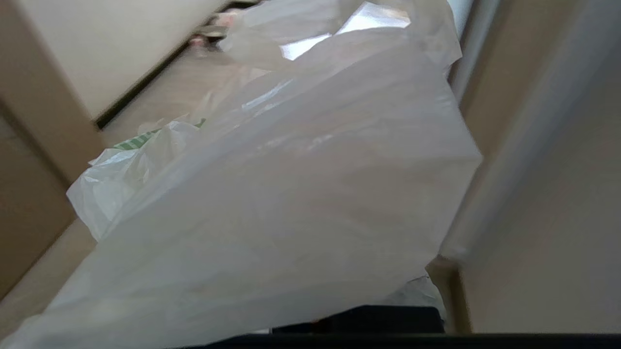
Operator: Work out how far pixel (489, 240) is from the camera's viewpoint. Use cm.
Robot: Depth: 61.7 centimeters.
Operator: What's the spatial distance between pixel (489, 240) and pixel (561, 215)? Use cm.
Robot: approx 20.7 centimeters
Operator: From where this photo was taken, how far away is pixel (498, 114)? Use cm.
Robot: Estimated at 46.5 centimeters.
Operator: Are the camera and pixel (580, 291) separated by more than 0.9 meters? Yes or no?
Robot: no
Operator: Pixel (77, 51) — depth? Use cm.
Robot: 110.8 centimeters.
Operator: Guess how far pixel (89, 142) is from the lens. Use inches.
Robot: 39.6 inches from the camera.
